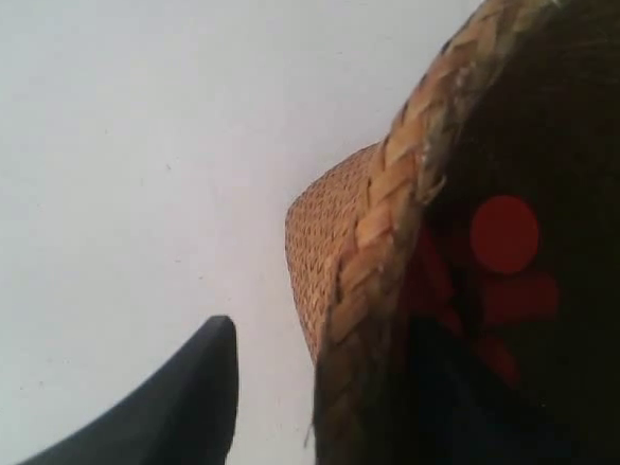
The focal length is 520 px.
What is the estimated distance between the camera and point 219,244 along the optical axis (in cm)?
31.5

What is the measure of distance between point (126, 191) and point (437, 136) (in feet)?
0.790

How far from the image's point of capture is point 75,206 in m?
0.295

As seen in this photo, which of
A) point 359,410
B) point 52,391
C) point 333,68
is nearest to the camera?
point 359,410

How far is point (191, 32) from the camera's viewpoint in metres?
0.318

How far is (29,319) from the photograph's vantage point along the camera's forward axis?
0.286 meters

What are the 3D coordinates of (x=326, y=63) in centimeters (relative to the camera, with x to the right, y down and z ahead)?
(1.1, -11.2, 34.1)

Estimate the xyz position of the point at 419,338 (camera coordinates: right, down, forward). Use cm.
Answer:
(2.4, 2.3, 11.4)

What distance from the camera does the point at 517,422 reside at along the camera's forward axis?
77mm

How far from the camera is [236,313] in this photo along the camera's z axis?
31.6 centimetres

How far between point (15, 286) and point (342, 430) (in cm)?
25.0

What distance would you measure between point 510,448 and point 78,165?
282 mm

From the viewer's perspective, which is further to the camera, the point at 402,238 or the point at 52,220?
the point at 52,220

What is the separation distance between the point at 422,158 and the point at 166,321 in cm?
23.9

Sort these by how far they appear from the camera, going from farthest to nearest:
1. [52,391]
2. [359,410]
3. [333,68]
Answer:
[333,68] > [52,391] > [359,410]

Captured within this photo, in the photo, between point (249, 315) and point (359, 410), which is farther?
point (249, 315)

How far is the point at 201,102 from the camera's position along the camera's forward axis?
0.318 m

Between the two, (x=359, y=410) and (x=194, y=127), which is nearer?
(x=359, y=410)

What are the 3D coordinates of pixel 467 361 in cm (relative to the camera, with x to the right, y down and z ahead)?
(2.9, 2.3, 9.6)

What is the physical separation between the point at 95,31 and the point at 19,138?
0.075 m

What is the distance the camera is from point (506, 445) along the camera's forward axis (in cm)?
7.5

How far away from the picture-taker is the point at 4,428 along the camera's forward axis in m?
0.281

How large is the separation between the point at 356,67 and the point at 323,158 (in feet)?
0.220
